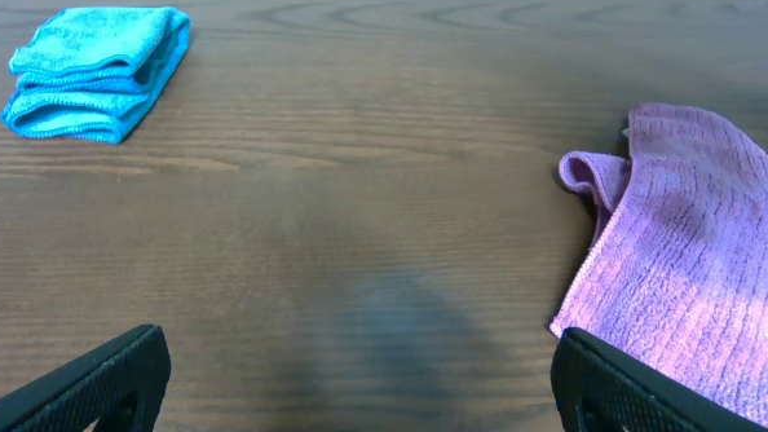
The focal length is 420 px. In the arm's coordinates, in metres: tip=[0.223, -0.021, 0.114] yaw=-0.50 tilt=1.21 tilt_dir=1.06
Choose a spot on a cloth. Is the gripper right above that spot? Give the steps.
Cloth: at (97, 62)
Where the gripper would land: below the image
Offset right in the image ≈ -0.191 m
Offset up in the image ≈ 0.242 m
Image right, in the arm's axes = (cos(yaw), sin(yaw)) = (cos(-0.50), sin(-0.50)) = (0.878, -0.479)
Image up, in the arm's axes = (-sin(yaw), cos(yaw)) = (0.479, 0.878)
Move = offset right × image right + offset up × image up = -0.191 × (0.878, -0.479) + 0.242 × (0.479, 0.878) = (-0.052, 0.304) m
New position = tip + move = (0.223, -0.021) + (-0.052, 0.304) = (0.171, 0.283) m
Length of the move = √((-0.052)² + 0.304²) = 0.308 m
Lined up (within 0.02 m)? 0.308 ≥ 0.02, so no
